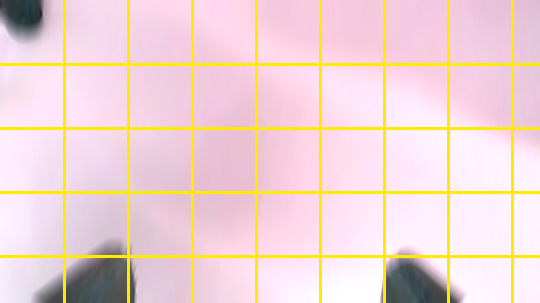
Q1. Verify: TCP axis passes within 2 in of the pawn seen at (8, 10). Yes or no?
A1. no

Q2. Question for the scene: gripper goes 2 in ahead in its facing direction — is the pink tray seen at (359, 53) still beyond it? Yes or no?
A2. yes

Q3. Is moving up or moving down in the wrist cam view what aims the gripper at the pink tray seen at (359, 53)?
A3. up

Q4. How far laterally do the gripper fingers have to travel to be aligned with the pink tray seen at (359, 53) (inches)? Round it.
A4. right 1 in

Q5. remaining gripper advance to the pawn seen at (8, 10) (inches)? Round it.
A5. about 4 in

